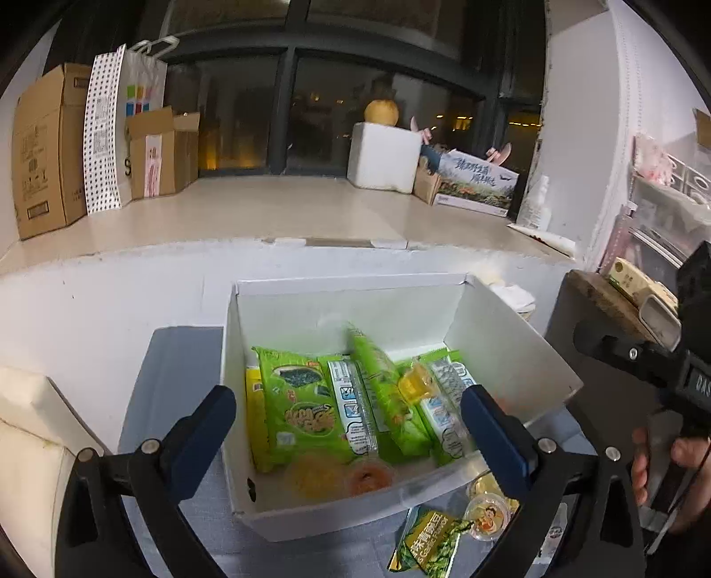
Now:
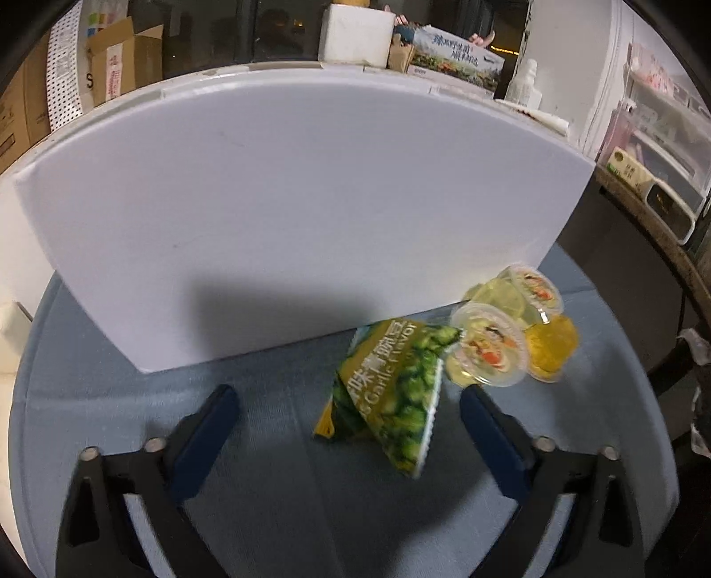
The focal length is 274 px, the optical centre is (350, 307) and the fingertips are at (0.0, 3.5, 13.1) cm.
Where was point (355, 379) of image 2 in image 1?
[414, 545]
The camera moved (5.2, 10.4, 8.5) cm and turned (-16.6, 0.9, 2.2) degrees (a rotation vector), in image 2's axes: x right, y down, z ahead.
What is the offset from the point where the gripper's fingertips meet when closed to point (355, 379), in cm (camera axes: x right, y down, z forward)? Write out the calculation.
Same point in image 1: (414, 545)
Lens distortion: too large to triangulate
Estimated depth ≈ 11.1 cm
Right of the camera = (x − centre x) × depth ÷ focal length = (355 − 350) × 11.1 ÷ 274 = 0.2 cm
Down from the camera = (y − centre y) × depth ÷ focal length = (379 − 307) × 11.1 ÷ 274 = 2.9 cm
Offset = (right, down, depth) − fingertips = (0.2, 2.9, 11.1) − (0.0, 3.5, 13.1) = (0.2, -0.6, -2.0) cm
Between the fingers? yes
